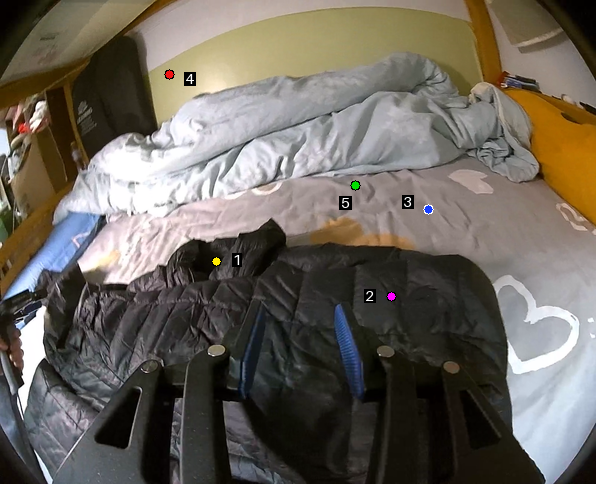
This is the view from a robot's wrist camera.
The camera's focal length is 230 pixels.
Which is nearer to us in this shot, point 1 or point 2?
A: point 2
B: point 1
A
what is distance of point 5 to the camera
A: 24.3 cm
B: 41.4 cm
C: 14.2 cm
B
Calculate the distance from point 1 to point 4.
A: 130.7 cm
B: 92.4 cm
B
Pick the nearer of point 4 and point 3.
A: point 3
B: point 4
A
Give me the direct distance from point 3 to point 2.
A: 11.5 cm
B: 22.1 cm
B
